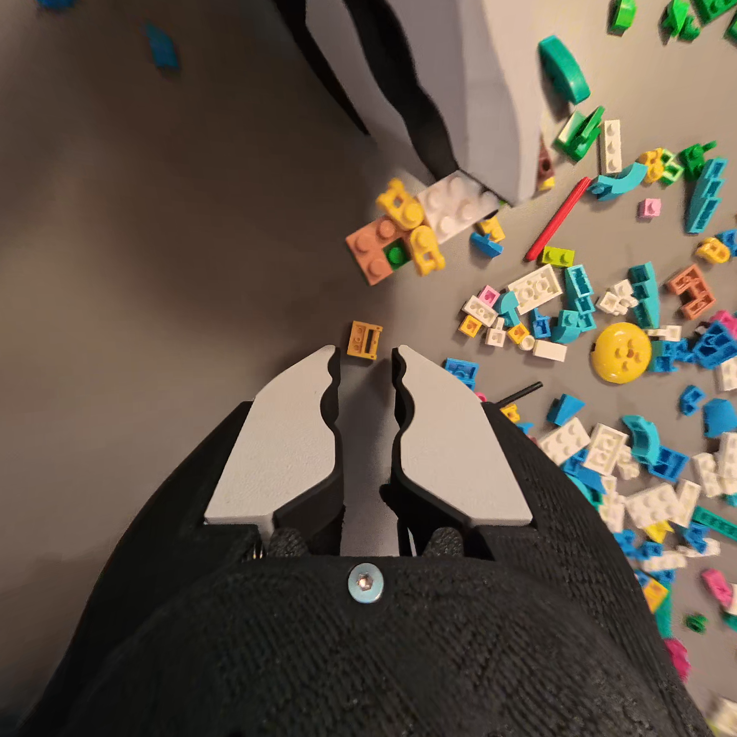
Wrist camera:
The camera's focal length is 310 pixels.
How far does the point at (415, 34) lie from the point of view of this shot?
That's 7.5 centimeters.
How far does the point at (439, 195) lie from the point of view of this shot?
Maybe 9.1 centimeters.
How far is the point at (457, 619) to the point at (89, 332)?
I'd say 17.2 centimeters.
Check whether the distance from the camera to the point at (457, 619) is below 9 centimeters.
Yes
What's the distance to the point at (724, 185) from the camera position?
Its depth is about 16.1 centimeters.
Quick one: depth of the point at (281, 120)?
13.7 centimeters or so.
